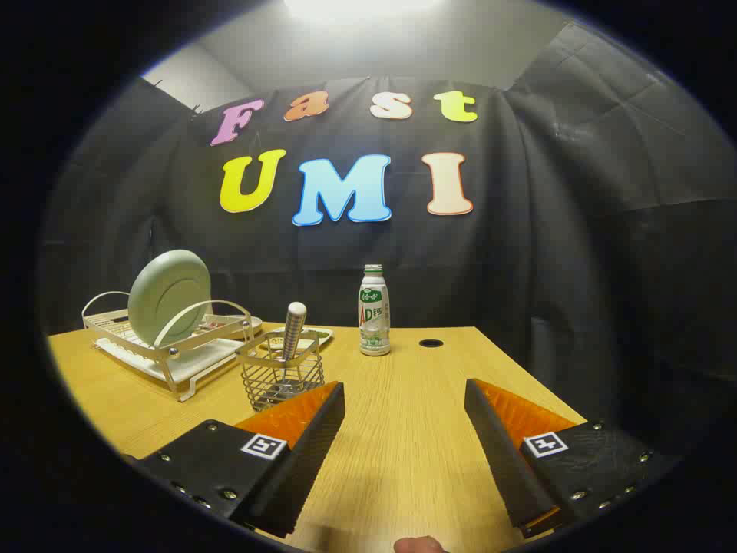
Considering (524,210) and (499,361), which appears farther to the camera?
(524,210)

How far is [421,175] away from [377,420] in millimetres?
855

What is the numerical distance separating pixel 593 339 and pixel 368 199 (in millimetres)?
864

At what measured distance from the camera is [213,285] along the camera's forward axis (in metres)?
0.885

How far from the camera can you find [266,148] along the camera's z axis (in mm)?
884

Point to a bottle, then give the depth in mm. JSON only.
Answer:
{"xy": [374, 310], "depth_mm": 470}

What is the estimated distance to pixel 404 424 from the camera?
226 mm

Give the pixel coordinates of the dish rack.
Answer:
(172, 355)

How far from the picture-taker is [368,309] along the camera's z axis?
0.471 m

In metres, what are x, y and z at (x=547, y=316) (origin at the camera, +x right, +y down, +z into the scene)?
(0.549, 0.138, 0.627)

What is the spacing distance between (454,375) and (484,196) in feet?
2.391

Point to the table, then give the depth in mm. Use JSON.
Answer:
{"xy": [402, 445], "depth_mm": 185}

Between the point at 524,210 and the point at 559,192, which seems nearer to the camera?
the point at 559,192

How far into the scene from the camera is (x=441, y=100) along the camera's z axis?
82.7 centimetres

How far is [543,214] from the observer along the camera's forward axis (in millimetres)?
665

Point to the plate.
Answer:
(170,297)

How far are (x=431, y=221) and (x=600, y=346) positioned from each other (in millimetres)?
691

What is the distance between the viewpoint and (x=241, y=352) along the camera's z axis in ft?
0.756

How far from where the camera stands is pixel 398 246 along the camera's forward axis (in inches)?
32.41

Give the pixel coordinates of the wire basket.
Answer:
(282,378)

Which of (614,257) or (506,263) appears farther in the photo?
(506,263)

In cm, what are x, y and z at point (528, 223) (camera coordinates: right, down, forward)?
(54.4, -21.9, 72.8)

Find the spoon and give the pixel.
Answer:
(292, 329)
